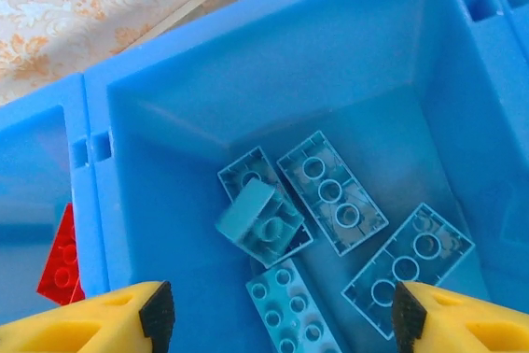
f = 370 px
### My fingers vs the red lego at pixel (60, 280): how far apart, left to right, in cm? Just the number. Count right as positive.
-15.1

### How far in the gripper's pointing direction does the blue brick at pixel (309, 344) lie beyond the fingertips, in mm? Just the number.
62

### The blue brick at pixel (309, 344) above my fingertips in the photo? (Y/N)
N

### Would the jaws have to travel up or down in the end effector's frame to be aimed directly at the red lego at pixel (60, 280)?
down

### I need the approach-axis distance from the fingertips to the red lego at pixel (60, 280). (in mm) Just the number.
117

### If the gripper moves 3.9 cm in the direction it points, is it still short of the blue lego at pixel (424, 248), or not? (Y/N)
Y

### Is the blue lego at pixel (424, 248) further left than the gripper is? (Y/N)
N

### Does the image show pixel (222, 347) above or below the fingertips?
below

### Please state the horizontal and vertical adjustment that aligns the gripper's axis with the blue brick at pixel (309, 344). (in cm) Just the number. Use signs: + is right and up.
(+1.5, -9.9)

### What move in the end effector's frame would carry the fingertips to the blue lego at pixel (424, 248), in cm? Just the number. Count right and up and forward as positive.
(+7.2, -4.8, +7.7)

